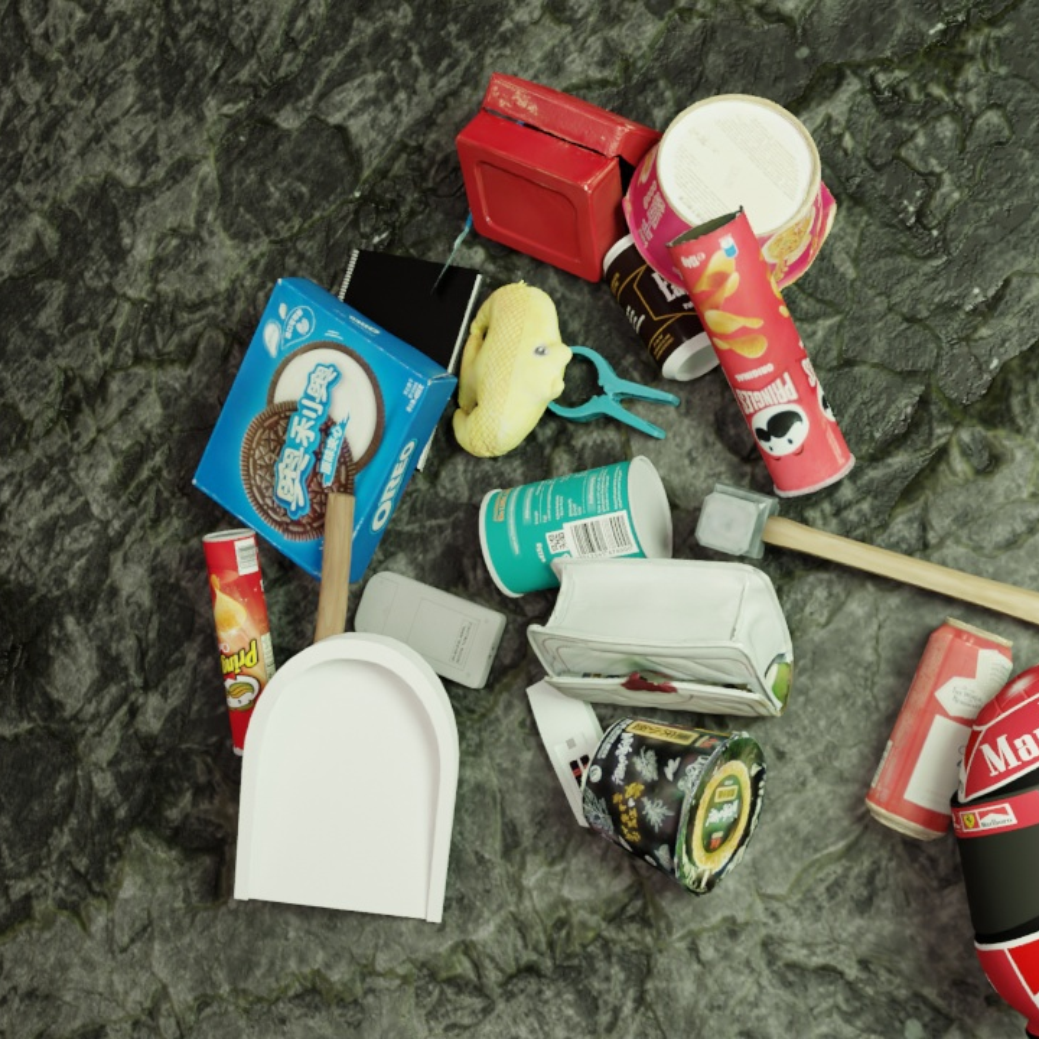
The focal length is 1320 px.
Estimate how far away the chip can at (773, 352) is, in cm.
108.2
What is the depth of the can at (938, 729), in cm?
104.7
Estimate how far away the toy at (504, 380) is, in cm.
123.5
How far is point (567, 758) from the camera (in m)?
1.176
